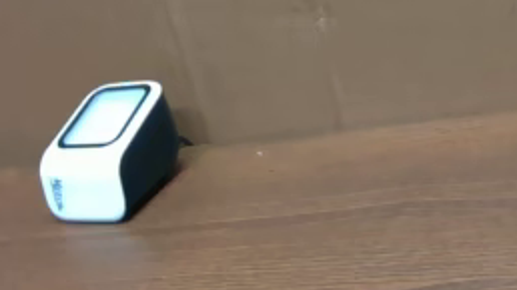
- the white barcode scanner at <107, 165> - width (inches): 5.6
